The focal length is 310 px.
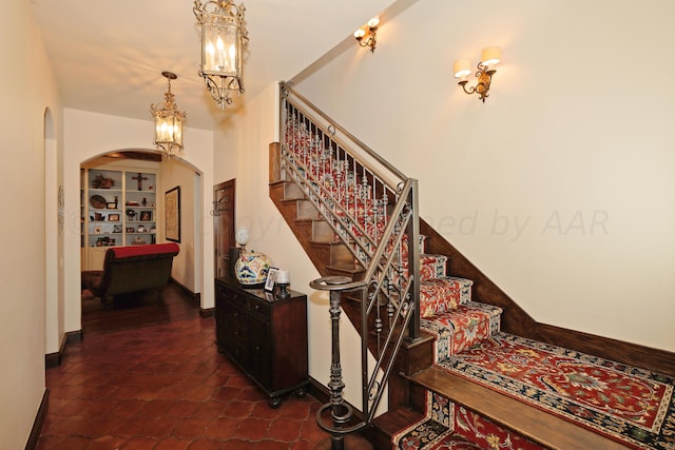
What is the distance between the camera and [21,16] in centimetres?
190

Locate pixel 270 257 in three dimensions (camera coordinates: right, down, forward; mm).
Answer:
(-749, 366, 3420)

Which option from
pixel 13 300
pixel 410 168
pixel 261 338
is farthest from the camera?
pixel 410 168

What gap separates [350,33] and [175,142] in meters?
2.02

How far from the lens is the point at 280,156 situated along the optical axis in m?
3.29

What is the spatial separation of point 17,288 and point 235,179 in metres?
2.70

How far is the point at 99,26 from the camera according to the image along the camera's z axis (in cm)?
234

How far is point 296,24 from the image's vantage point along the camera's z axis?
236cm

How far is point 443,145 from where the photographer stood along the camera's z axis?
9.68ft

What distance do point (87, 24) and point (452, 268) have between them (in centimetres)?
362

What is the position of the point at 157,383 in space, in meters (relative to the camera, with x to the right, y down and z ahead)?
(-1.72, 1.51, 2.92)

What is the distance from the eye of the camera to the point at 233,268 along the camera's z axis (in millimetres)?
3441

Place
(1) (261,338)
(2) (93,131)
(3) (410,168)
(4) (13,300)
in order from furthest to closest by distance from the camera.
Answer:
1. (2) (93,131)
2. (3) (410,168)
3. (1) (261,338)
4. (4) (13,300)

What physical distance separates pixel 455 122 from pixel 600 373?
2166 millimetres

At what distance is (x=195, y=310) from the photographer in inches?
213

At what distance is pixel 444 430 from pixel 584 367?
106cm

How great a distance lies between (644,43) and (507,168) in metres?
1.03

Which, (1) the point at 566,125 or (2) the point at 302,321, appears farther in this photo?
(2) the point at 302,321

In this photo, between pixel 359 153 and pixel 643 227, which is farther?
pixel 359 153

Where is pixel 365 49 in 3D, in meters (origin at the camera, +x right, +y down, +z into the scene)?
(0.34, -2.14, 3.71)

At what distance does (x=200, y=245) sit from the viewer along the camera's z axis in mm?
5691

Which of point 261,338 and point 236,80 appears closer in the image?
point 236,80

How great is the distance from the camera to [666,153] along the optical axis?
182cm
